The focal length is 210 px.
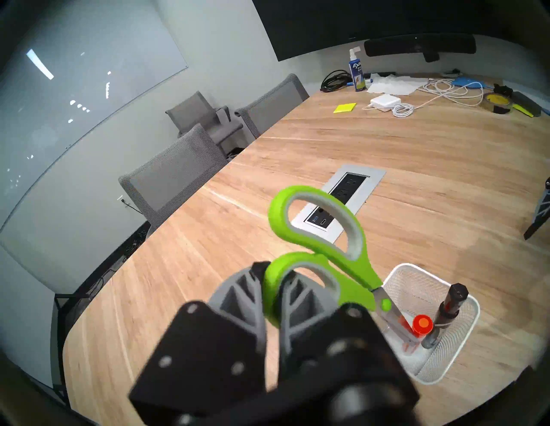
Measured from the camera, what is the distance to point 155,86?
193.2 centimetres

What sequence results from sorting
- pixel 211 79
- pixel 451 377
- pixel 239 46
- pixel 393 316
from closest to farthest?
pixel 393 316 → pixel 451 377 → pixel 239 46 → pixel 211 79

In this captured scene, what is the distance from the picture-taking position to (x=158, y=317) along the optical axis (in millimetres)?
441

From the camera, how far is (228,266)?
0.469 m

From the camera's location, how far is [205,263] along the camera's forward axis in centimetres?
50.6

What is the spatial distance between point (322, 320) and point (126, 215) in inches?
103.15

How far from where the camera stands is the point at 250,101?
183.2 cm

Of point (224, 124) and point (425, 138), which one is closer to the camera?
point (425, 138)

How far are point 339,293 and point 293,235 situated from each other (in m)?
0.045

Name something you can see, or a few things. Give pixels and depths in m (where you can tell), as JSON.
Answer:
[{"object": "holder", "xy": [446, 351], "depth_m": 0.167}, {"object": "scissors", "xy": [322, 238]}]

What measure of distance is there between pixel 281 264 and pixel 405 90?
0.964 m

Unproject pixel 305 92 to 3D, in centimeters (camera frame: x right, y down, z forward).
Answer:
(17.8, -67.2, 113.7)

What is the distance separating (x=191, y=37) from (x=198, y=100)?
62.6 centimetres

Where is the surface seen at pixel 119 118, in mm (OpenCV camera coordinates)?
(-1517, -910, 1819)

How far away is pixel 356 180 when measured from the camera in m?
0.501

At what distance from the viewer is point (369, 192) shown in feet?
1.500

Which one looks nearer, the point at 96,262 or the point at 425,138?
the point at 425,138

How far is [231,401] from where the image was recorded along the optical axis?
44mm
